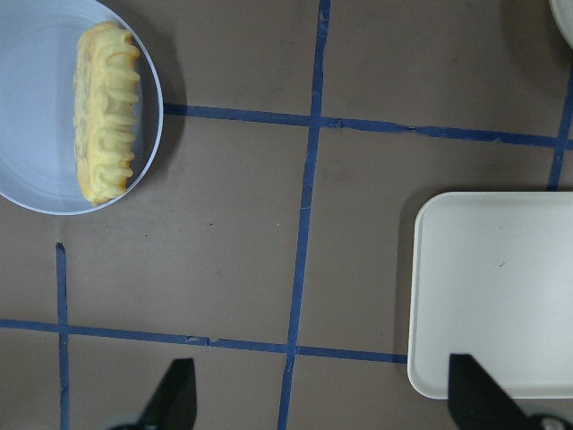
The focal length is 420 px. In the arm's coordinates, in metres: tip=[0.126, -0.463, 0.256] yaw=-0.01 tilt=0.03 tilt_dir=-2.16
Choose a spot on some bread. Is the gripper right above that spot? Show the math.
Bread: pixel (106, 78)
Where the gripper would land: (305, 237)
Error right in the picture ≈ -0.158 m
Error up in the picture ≈ 0.144 m
Picture right, in the arm's axes = (cos(yaw), sin(yaw)) = (cos(-0.01), sin(-0.01)) = (1.000, -0.010)
Picture up, in the arm's axes = (-sin(yaw), cos(yaw)) = (0.010, 1.000)
Move = error right × picture right + error up × picture up = -0.158 × (1.000, -0.010) + 0.144 × (0.010, 1.000) = (-0.157, 0.146) m
Target = tip + move = (0.126, -0.463) + (-0.157, 0.146) = (-0.031, -0.317) m
Distance to move = √((-0.157)² + 0.146²) = 0.214 m
Lined up (within 0.02 m)? 0.214 ≥ 0.02, so no
